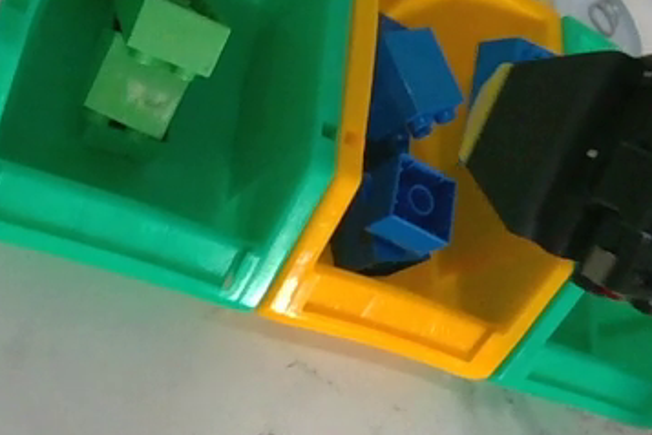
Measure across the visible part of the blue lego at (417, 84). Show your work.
Physical span ≈ 5.0 cm
Opposite edges: (412, 136), (424, 29)
Span in pixels = √((424 − 412)² + (136 − 29)²) = 108 px
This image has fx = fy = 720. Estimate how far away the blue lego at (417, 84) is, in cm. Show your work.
Distance = focal length × physical span ÷ span in pixels = 720 × 5.0 ÷ 108 = 33.3 cm
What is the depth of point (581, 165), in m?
0.209
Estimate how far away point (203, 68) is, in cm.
25.2
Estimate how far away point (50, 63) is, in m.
0.296
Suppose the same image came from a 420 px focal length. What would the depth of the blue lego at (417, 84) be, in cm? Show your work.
Distance = focal length × physical span ÷ span in pixels = 420 × 5.0 ÷ 108 = 19.4 cm
